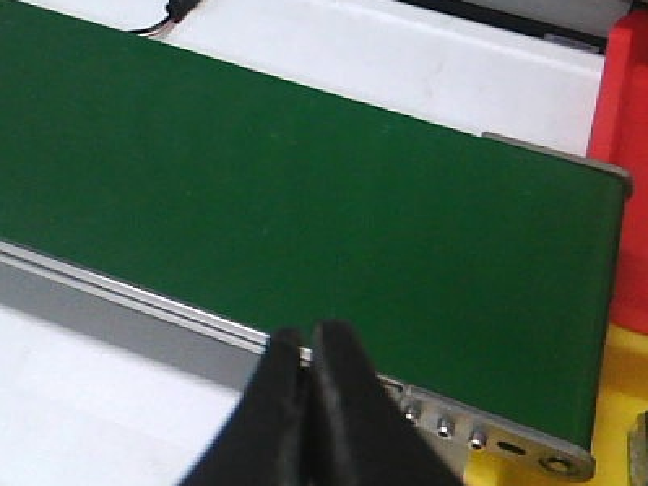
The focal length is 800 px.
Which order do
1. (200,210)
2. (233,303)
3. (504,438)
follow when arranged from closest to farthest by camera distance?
(504,438)
(233,303)
(200,210)

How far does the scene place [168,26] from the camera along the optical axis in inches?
21.92

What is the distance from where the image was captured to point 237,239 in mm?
381

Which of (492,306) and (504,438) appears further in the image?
(492,306)

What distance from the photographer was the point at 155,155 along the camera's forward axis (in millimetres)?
406

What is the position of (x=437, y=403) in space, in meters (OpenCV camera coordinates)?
(0.047, 0.066, 0.342)

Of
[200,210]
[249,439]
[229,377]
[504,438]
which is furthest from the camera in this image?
[229,377]

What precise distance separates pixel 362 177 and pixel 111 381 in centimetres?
16.4

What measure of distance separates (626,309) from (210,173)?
0.22 metres

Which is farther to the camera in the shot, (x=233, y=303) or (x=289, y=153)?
(x=289, y=153)

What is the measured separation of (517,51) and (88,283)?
0.35 m

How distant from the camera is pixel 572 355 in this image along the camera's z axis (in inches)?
14.07

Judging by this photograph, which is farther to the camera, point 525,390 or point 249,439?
point 525,390

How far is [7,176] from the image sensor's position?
0.39 m

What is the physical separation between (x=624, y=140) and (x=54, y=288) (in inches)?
14.27

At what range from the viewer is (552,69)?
0.56 meters

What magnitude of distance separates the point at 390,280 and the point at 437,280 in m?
0.02

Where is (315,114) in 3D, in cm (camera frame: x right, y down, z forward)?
(-0.4, -6.9, 42.7)

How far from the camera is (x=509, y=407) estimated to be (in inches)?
13.48

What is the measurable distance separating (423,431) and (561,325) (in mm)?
81

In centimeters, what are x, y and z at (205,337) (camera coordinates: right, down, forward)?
(-5.4, 4.2, 36.7)

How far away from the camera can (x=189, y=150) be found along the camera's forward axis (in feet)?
1.34

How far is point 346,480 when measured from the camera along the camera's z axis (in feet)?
0.26
